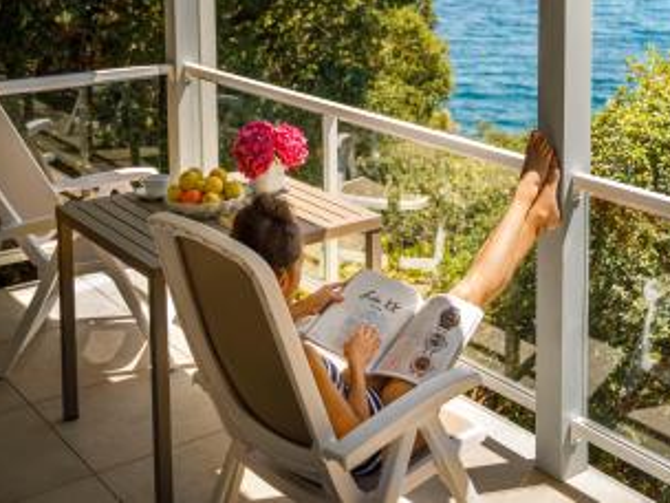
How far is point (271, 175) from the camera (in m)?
4.102
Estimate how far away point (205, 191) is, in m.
3.936
